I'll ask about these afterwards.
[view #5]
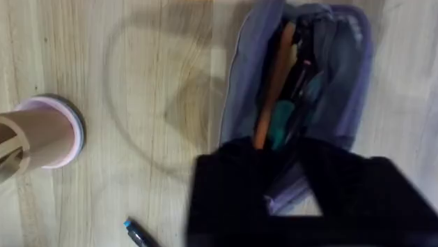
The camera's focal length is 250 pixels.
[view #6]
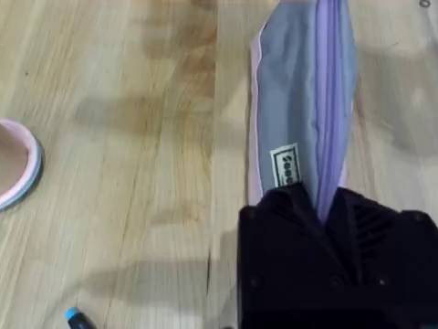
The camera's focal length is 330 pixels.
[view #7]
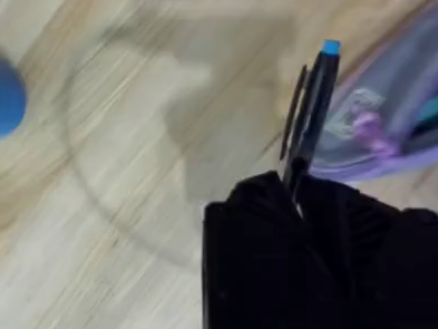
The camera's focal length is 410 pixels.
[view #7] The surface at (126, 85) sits 369 mm from the camera.
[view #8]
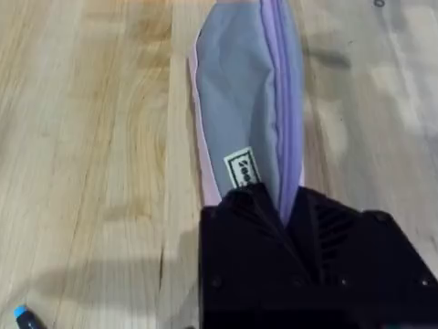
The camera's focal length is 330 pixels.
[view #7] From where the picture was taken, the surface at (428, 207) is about 397 mm away.
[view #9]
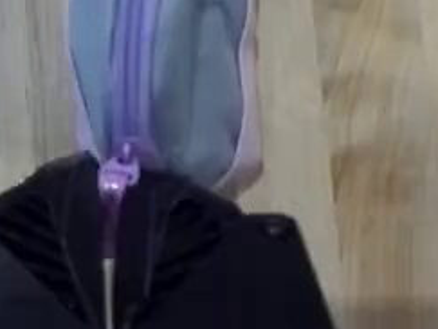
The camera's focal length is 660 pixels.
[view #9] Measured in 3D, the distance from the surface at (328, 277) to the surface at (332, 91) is 84 mm.
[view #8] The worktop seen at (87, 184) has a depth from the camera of 257 mm.
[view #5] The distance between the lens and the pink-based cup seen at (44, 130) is 236 mm.
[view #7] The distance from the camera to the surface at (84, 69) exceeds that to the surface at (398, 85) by 53 mm.
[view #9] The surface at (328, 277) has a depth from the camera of 309 mm.
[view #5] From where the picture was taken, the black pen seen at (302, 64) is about 231 mm away.
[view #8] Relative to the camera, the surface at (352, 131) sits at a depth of 306 mm.
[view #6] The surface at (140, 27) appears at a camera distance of 344 mm.
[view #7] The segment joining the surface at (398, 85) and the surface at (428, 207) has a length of 145 mm.
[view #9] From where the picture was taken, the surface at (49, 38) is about 312 mm away.
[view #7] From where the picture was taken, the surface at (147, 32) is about 363 mm away.
